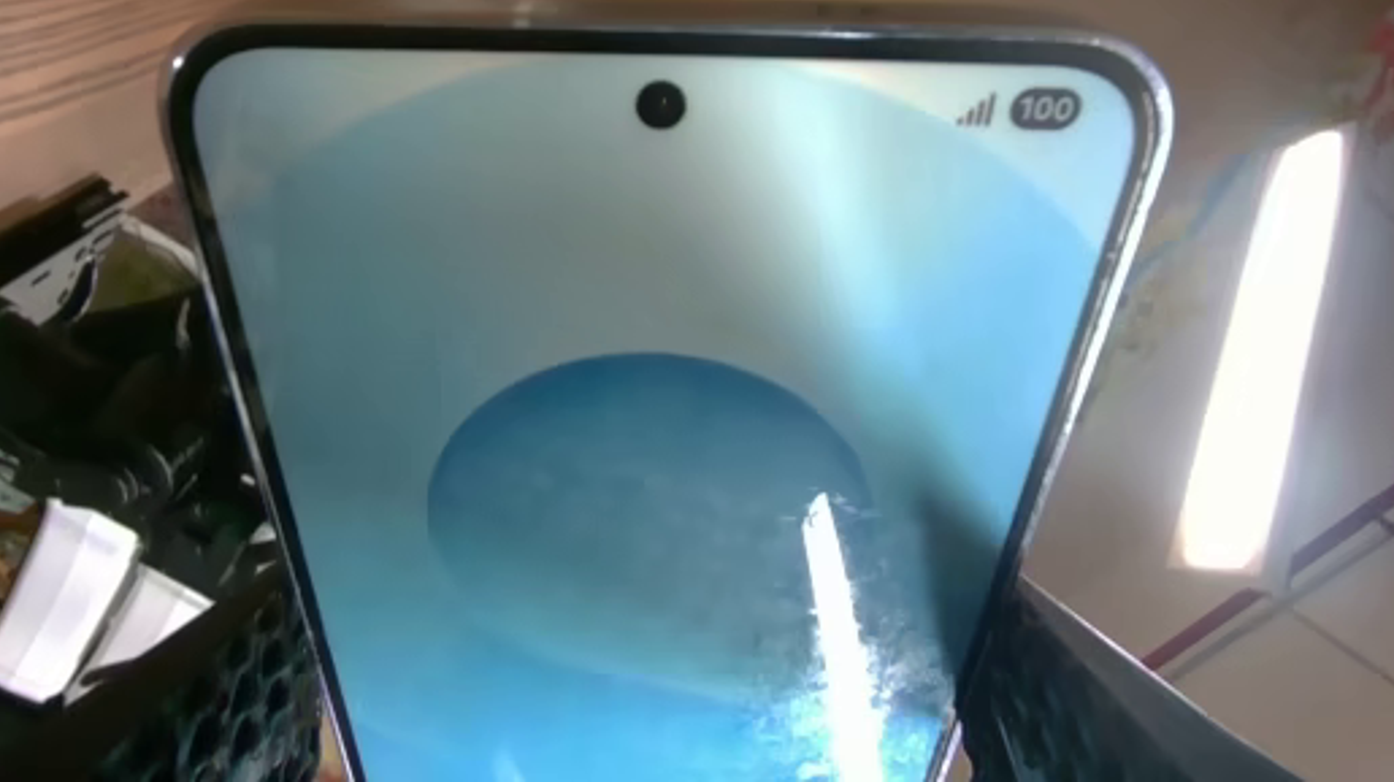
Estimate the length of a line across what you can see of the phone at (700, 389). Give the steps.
True span ≈ 6.9 cm
Endpoints: (236, 389), (1081, 389)
Span in the image = 1081 - 236 = 845 px
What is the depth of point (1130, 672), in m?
0.07
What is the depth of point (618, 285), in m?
0.07
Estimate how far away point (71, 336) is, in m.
0.48
